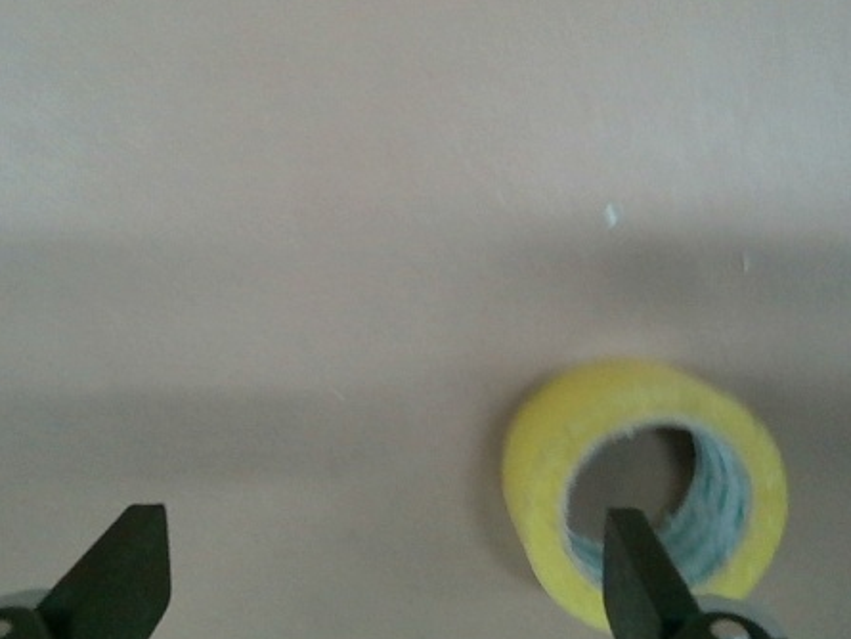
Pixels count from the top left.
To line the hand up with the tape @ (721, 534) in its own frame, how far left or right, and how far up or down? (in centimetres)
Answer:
Move 13.3cm to the right and 6.3cm down.
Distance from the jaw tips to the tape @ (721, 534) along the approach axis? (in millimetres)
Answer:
The tape @ (721, 534): 145mm.
